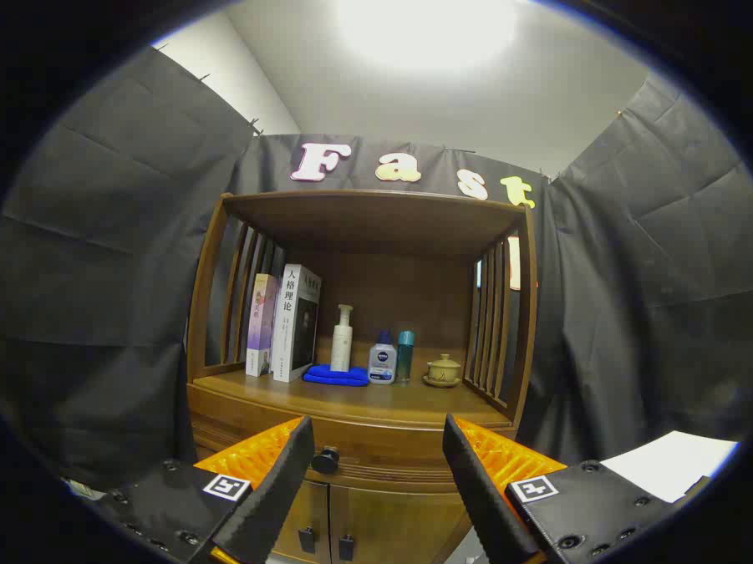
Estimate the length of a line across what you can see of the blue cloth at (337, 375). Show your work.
Real span ≈ 13.2 cm
Opposite edges: (306, 372), (367, 378)
Span in the image = √((367 - 306)² + (378 - 372)²) = 61 px
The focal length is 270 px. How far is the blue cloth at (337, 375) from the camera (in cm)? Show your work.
Distance from the camera = focal length · real span / span in the image = 270 · 13.2 / 61 = 58.4 cm
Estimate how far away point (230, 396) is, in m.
0.364
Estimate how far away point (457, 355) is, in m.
0.713
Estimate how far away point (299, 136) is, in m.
1.343
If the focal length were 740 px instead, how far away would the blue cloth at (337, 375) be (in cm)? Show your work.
Distance from the camera = focal length · real span / span in the image = 740 · 13.2 / 61 = 160.1 cm
